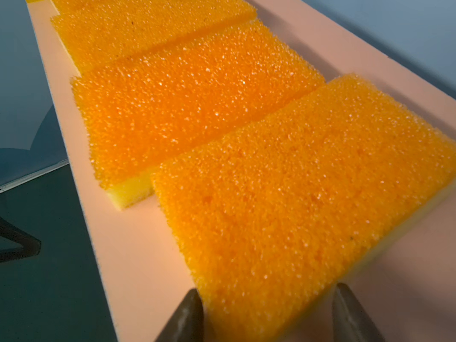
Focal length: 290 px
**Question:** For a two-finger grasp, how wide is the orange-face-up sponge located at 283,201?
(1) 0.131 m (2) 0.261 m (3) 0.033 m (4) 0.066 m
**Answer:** (4)

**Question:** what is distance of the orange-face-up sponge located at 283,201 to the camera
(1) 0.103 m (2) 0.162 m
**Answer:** (1)

